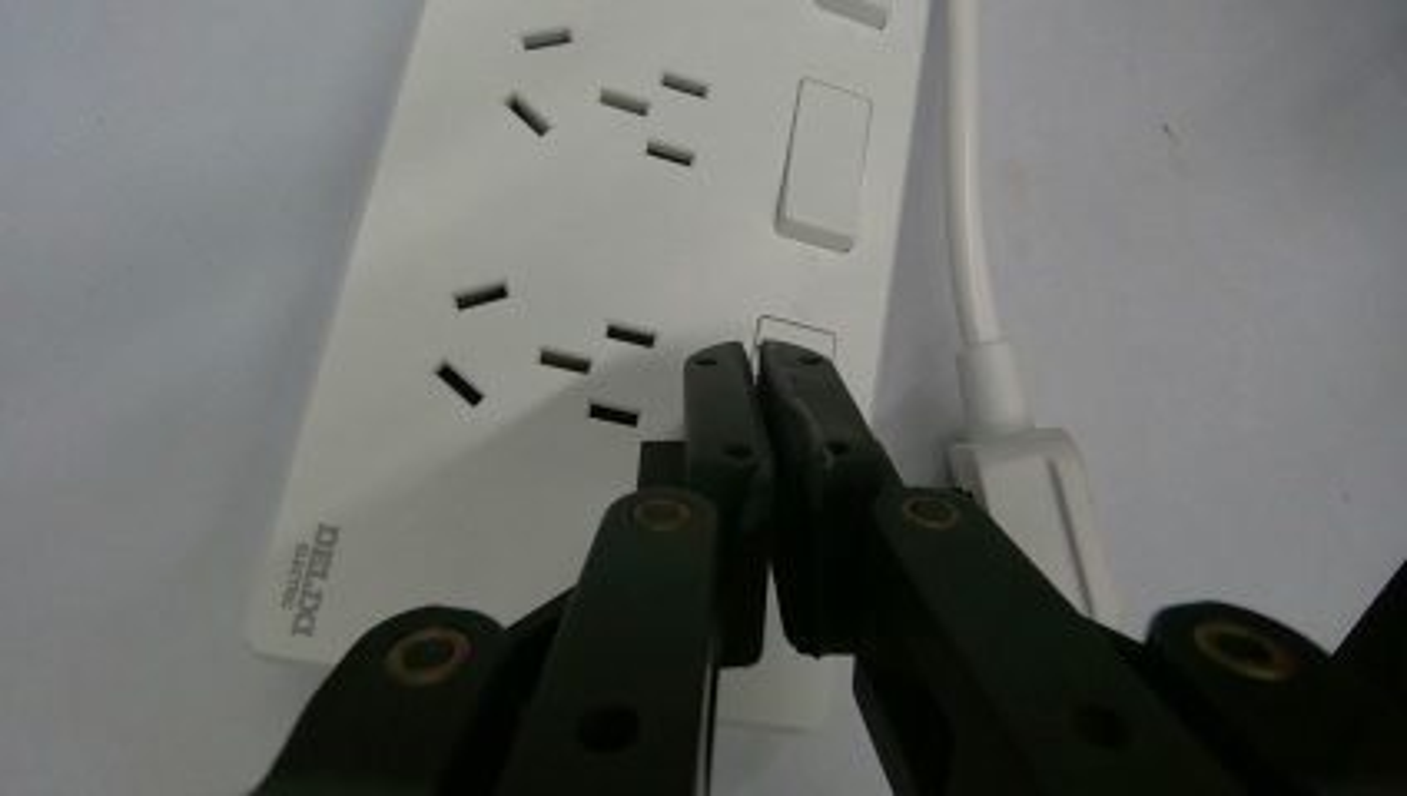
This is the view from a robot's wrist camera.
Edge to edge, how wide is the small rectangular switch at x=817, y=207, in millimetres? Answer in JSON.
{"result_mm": 13}

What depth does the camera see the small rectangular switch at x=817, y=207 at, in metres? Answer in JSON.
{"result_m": 0.12}

